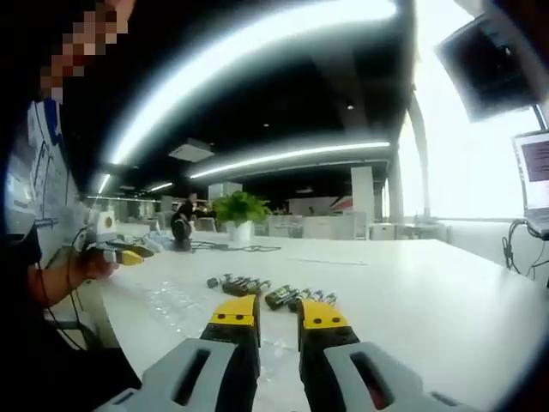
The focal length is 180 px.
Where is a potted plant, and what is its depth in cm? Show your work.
Location: (238, 209)
Edges: (226, 224), (262, 200)
Apparent size = sqrt((262 - 226)^2 + (224 - 200)^2) = 43 px
Physical size: about 26.8 cm
Depth = focal length * physical size / apparent size = 180 * 26.8 / 43 = 112.2 cm
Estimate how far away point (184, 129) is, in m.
3.129
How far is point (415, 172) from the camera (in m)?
2.609
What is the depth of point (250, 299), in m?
0.096
